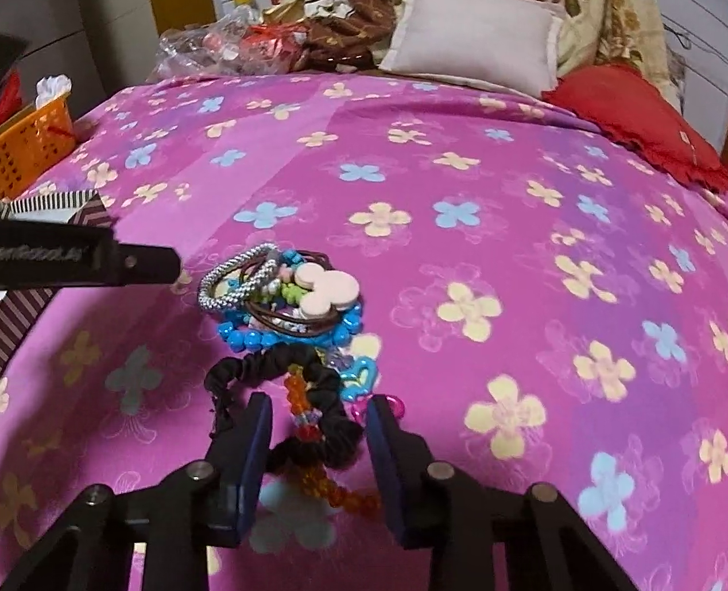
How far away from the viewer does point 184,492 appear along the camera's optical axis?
61mm

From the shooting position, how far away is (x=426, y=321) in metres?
0.185

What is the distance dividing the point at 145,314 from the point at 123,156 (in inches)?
11.25

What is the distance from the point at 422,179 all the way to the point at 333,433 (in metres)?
0.224

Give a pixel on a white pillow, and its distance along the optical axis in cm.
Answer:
(474, 38), 60.3 cm

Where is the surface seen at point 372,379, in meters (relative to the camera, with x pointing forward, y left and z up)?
(0.160, -0.005, -0.039)

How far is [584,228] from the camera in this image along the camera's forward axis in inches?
9.82

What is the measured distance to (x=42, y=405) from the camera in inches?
5.43

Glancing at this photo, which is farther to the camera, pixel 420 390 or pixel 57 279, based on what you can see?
pixel 420 390

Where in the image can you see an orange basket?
(17, 150)

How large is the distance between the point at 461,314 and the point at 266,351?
10.5 cm

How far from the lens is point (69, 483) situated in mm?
111

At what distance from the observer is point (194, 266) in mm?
215

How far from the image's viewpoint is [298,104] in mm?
441

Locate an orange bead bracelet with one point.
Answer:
(330, 485)

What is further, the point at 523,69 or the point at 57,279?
the point at 523,69

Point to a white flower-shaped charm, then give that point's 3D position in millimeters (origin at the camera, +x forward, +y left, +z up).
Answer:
(324, 285), at (178, 20, 5)

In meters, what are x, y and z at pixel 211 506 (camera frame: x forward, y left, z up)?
(0.063, 0.033, -0.047)

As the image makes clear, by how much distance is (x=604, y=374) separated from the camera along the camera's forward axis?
160 millimetres

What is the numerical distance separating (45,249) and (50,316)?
0.610ft

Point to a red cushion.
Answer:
(634,115)

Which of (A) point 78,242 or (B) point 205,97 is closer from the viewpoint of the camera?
(A) point 78,242

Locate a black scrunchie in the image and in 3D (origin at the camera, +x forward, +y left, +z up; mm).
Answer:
[324, 426], at (137, 16, -54)
